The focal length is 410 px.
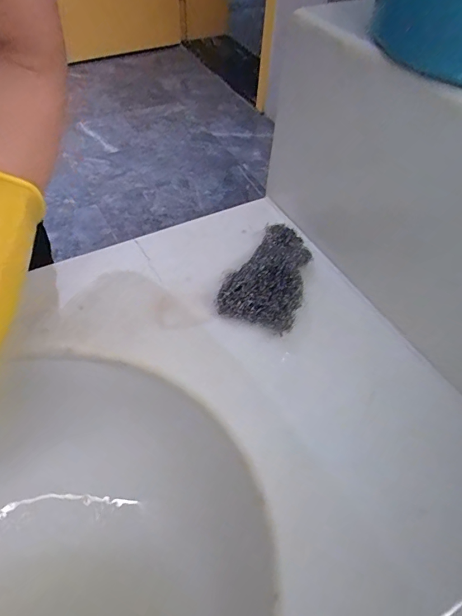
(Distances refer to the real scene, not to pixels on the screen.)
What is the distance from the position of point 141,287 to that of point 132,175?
1123mm

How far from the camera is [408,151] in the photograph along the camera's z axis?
33.0 centimetres

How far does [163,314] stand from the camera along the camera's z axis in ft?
1.282

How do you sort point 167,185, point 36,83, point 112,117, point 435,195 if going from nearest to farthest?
point 36,83 < point 435,195 < point 167,185 < point 112,117

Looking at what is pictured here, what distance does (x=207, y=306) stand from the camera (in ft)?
1.291

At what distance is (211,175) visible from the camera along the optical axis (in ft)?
4.742

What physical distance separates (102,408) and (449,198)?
0.355 m

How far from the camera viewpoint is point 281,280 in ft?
1.249

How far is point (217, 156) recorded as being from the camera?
149.6 centimetres

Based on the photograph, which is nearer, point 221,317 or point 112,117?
point 221,317

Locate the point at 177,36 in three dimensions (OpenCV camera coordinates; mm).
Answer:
(-232, -1182, 1769)

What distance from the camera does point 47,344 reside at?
0.370 m

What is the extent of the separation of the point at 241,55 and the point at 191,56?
0.818ft

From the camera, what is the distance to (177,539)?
0.373m

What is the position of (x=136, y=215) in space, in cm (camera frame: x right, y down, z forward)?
(-30.1, -29.5, 129.7)

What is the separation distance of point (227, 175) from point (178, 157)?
0.183 metres

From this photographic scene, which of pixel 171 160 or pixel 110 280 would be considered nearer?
pixel 110 280

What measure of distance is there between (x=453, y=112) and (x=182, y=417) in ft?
1.023

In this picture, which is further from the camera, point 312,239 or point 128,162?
point 128,162

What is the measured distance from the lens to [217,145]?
151.5 cm

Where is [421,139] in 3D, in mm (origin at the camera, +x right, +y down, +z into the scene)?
(145, -128, 309)

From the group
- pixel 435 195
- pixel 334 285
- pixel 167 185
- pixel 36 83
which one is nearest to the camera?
pixel 36 83

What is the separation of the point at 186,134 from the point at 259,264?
1314 millimetres
